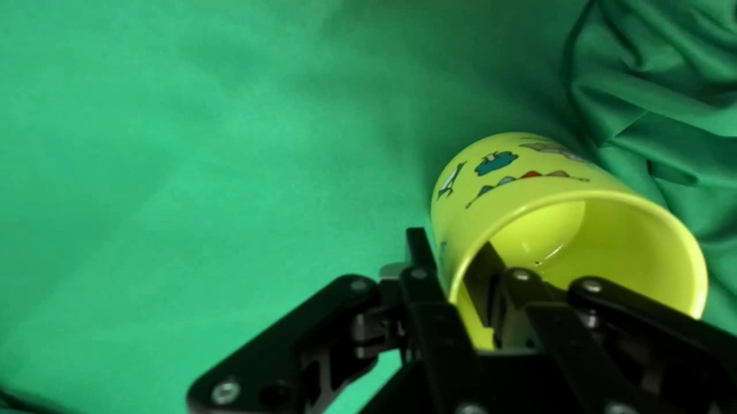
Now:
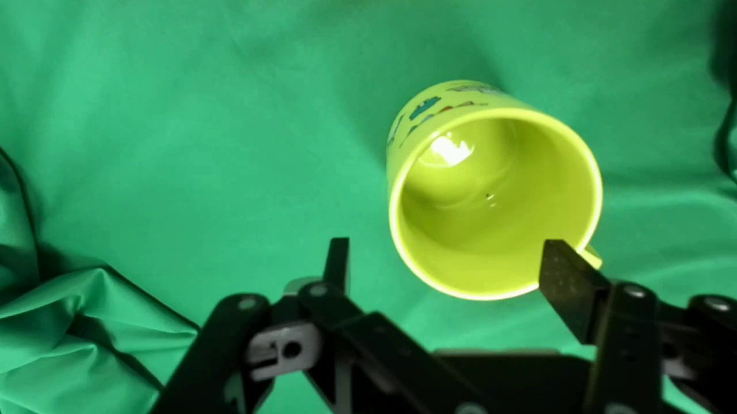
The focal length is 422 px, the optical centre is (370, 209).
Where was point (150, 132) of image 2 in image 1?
out of view
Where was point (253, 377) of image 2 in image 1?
on the gripper
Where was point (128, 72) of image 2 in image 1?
out of view
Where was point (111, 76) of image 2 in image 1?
out of view
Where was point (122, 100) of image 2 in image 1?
out of view
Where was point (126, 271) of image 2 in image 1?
out of view
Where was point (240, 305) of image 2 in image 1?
on the gripper
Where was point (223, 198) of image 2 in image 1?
out of view
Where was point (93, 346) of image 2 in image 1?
out of view
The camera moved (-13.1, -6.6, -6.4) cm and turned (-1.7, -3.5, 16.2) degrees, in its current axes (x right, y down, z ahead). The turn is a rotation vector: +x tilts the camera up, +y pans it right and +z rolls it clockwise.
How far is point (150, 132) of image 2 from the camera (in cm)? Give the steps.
Match in image 1: out of view, so can't triangulate
Depth ≈ 25.2 cm
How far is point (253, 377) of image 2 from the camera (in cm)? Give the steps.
Match in image 1: it moves with the camera, so can't triangulate
Depth ≈ 10.9 cm
